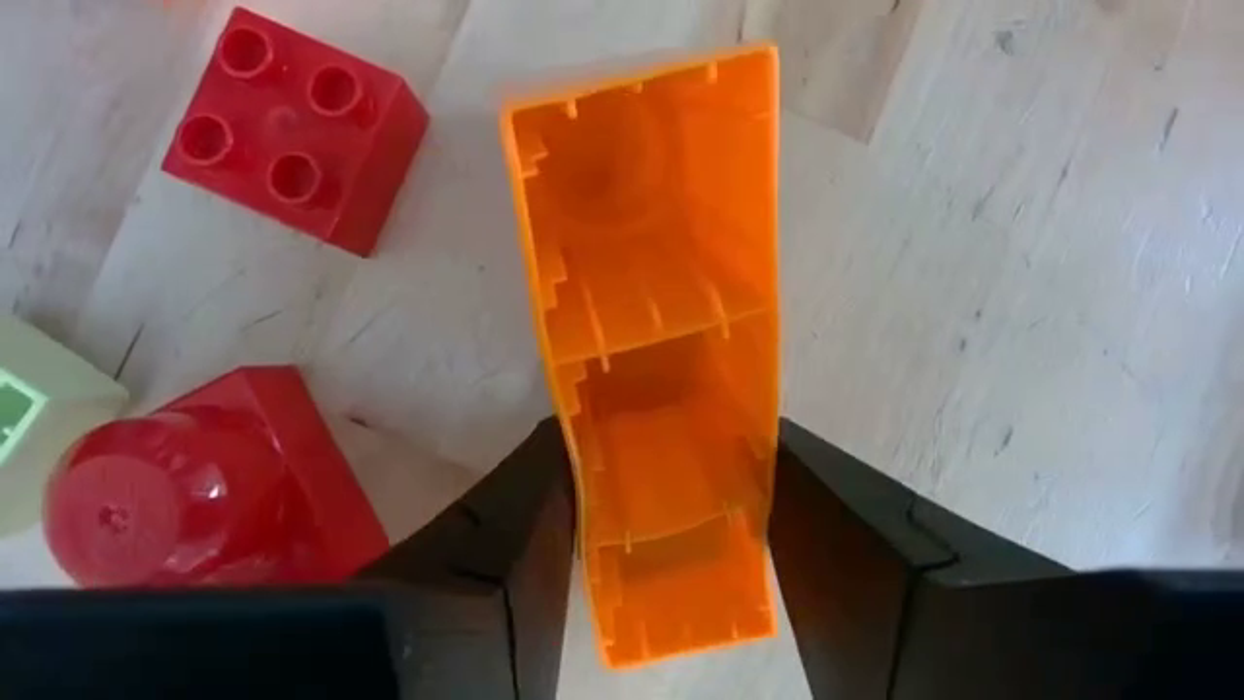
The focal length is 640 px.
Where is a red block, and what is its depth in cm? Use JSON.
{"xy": [304, 125], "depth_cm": 10.8}
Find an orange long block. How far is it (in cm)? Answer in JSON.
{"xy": [675, 469], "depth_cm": 10.1}
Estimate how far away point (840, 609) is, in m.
0.074
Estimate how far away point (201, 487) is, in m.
0.091
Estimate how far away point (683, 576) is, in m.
0.103
